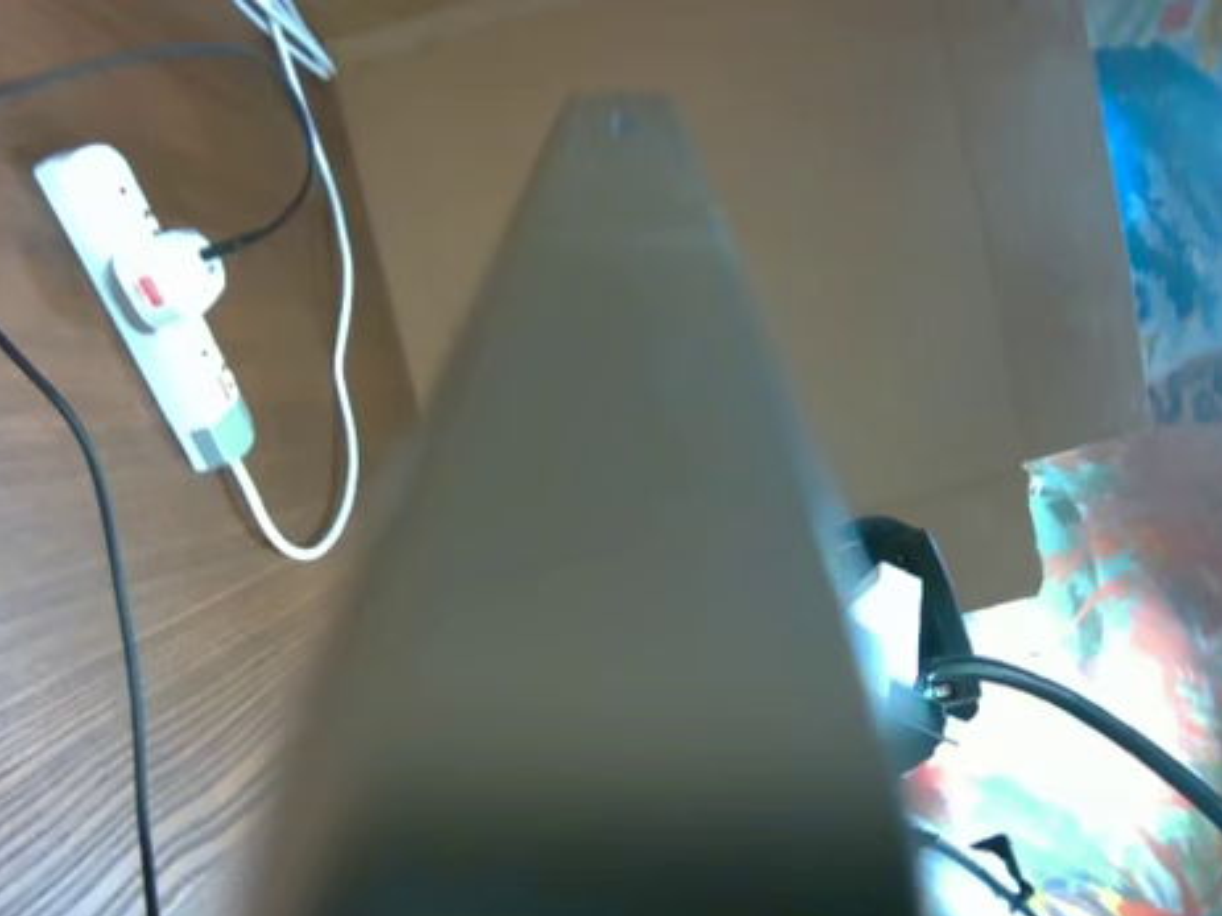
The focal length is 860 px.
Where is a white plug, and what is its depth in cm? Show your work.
Location: (167, 278)
Opposite edges: (122, 295), (214, 260)
Apparent span = √((214 − 122)² + (295 − 260)²) = 98 px
Physical span ≈ 5.6 cm
Depth = focal length × physical span / apparent span = 860 × 5.6 / 98 = 49.1 cm
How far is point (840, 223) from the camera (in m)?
0.901
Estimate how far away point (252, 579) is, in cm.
60.0
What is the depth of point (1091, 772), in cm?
247.3
